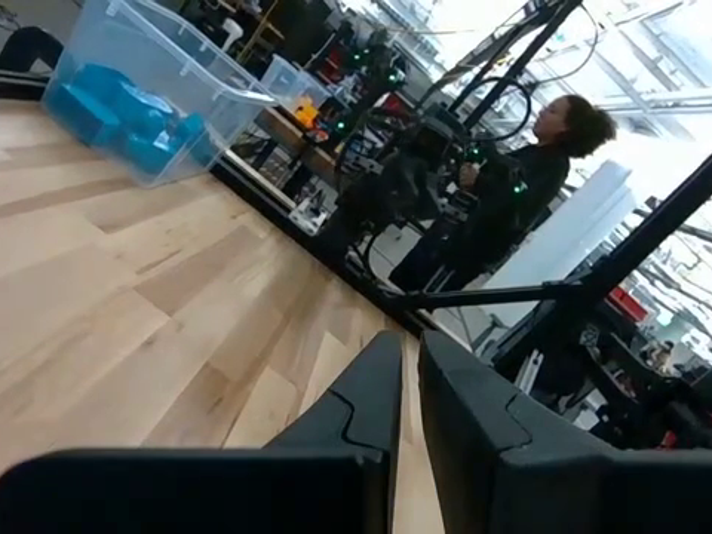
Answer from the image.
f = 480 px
<question>Could you estimate how far pixel (229, 140) is from the camera, in cm?</question>
<answer>65.6 cm</answer>
<question>How far does pixel (407, 180) lie from the point of view of this shot, in cm?</question>
<answer>69.9 cm</answer>
<question>Depth of pixel (196, 103) from the viewer, in cm?</question>
<answer>50.6 cm</answer>
